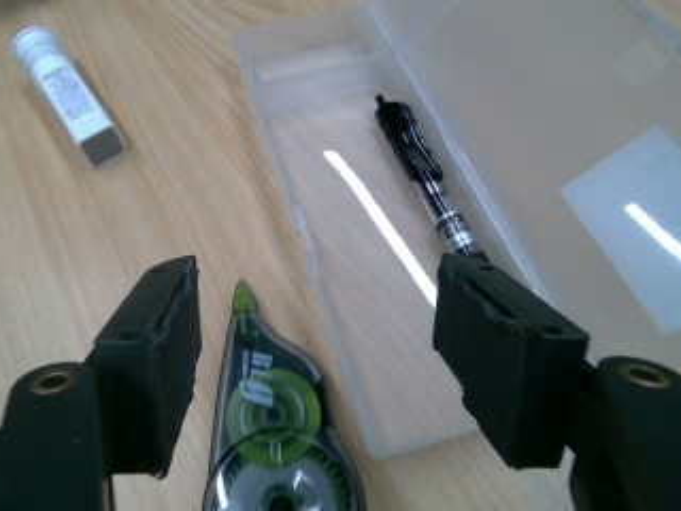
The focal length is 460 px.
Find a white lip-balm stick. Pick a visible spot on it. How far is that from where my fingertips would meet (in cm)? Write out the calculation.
Where the fingertips would meet: at (316, 282), depth: about 11.2 cm
White lip-balm stick: at (37, 47), depth: about 23.7 cm
Ahead = object depth - fingertip depth = 23.7 - 11.2 = 12.5 cm
Right of the fingertips: about -13.4 cm
Down from the fingertips: about -11.4 cm
Straight-line distance = sqrt(ahead^2 + right^2 + down^2) = sqrt(12.5^2 + (-13.4)^2 + (-11.4)^2) = 21.6 cm
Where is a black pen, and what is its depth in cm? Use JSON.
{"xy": [394, 118], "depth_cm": 21.5}
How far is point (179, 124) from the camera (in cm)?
23.6
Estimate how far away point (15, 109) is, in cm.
25.2
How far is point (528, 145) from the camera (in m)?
0.21
